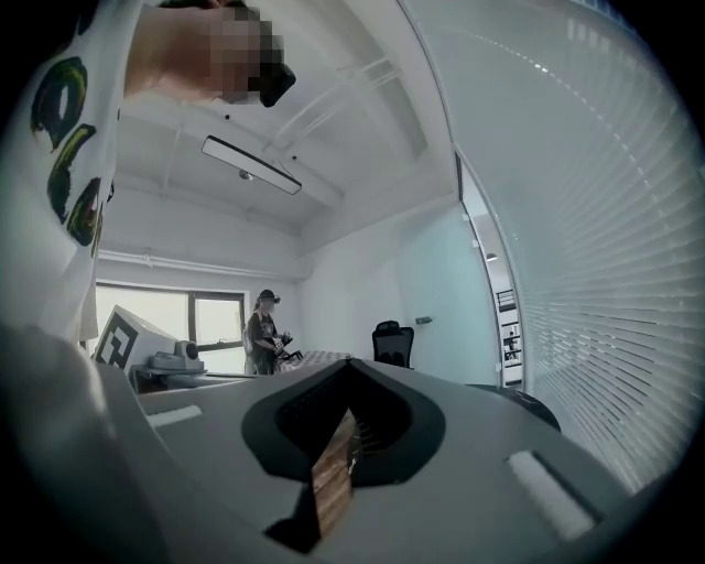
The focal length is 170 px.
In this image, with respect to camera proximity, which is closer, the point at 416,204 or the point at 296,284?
the point at 416,204

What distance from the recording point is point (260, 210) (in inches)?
109.94

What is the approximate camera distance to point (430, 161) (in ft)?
6.722

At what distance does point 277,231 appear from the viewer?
10.197 ft

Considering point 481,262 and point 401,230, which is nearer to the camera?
point 481,262

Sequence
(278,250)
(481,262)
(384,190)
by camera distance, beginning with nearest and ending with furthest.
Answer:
1. (481,262)
2. (384,190)
3. (278,250)

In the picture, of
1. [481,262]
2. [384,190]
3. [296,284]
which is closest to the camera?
[481,262]

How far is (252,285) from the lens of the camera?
2.780 m

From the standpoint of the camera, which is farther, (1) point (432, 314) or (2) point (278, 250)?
(2) point (278, 250)

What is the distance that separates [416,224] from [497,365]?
78.06 inches

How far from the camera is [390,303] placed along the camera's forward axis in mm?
2202

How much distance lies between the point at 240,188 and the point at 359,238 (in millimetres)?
2124

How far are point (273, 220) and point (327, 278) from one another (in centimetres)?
164.9

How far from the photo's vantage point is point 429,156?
2.058 metres

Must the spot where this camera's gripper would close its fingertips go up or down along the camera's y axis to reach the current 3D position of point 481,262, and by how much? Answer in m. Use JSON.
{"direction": "up", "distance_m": 0.231}

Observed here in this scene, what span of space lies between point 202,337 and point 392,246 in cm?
331.2

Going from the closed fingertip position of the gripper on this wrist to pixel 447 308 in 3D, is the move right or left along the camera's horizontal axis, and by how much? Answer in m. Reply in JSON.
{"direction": "right", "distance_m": 1.130}

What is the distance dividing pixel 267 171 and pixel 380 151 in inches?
67.82

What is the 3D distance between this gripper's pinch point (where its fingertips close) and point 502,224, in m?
1.168

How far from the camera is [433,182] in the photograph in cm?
200.7

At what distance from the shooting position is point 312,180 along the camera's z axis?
7.952ft

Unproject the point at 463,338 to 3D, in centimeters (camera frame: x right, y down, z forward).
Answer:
(127.6, 69.2, 162.9)

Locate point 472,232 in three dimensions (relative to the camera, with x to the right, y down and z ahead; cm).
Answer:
(141.4, -53.6, 166.5)

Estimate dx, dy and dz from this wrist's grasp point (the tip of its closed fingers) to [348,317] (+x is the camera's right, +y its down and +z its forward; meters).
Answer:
(-0.045, 0.573, 2.478)

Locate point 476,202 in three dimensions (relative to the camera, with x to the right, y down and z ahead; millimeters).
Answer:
(1534, -941, 1652)

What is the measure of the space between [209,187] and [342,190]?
7.470 ft

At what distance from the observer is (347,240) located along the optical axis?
2.757 meters
